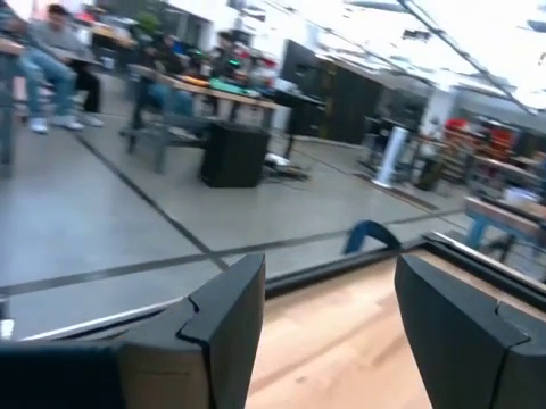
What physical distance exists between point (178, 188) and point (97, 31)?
8.851 feet

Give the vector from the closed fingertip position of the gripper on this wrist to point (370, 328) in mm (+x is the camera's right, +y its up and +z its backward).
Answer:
(98, -130, -325)

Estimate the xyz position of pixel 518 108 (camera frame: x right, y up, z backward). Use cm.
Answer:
(317.4, 124.7, -449.7)

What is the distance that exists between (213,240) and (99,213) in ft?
2.331

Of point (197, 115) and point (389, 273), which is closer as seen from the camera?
point (389, 273)

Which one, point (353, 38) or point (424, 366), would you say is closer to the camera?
point (424, 366)

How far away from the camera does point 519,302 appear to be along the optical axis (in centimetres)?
61.1

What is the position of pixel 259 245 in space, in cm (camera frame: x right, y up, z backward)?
(-8.1, -27.5, -244.8)

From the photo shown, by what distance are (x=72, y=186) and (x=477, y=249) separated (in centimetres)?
250.2

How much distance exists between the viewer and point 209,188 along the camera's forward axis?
10.723ft

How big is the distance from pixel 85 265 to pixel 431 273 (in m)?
1.986

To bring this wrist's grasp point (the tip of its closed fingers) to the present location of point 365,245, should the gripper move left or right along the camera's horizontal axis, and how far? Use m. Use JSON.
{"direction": "right", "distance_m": 0.159}

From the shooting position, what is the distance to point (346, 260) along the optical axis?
0.568 m

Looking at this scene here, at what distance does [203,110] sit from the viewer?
11.851 ft

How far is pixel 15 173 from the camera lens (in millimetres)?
2557

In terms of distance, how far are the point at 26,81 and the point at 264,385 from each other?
3639mm

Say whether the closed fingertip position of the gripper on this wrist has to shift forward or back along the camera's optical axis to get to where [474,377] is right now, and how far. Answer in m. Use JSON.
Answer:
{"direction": "back", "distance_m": 0.044}

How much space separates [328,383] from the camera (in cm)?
33.4

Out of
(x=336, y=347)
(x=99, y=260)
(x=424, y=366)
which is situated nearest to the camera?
(x=424, y=366)

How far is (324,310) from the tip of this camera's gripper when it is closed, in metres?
0.360

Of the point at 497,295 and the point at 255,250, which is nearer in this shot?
the point at 497,295

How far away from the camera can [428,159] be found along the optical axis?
4.850m

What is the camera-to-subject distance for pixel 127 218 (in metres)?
2.368

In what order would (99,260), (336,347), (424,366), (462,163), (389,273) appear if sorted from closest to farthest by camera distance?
(424,366)
(336,347)
(389,273)
(99,260)
(462,163)

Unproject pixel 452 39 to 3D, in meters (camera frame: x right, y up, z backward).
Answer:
(2.396, 2.216, -4.730)

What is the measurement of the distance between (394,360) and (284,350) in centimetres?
12.3

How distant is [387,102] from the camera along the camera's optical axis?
16.523ft
